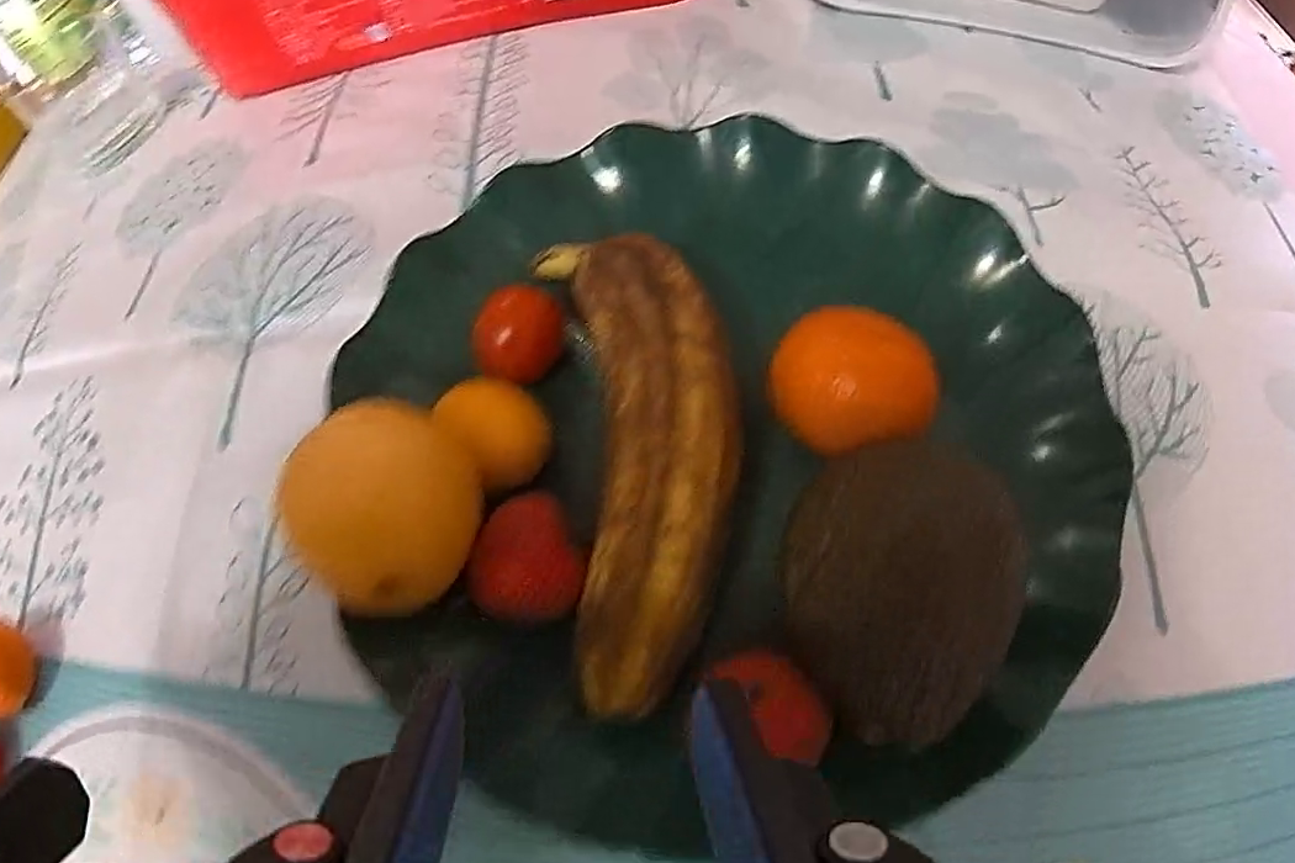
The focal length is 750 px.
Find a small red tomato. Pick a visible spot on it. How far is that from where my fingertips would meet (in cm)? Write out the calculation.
Where the fingertips would meet: pixel (583, 708), depth ≈ 12.9 cm
Small red tomato: pixel (514, 334), depth ≈ 22.5 cm
Ahead = object depth - fingertip depth = 22.5 - 12.9 = 9.6 cm
Right of the fingertips ≈ -2.0 cm
Down from the fingertips ≈ -8.7 cm
Total distance = √(ahead² + right² + down²) = √(9.6² + (-2.0)² + (-8.7)²) = 13.1 cm
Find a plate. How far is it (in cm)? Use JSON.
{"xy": [782, 223], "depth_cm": 24.1}
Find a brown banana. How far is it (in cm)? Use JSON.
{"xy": [651, 323], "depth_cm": 19.7}
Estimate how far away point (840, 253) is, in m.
0.234
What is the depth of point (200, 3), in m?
0.286
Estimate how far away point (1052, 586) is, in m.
0.169
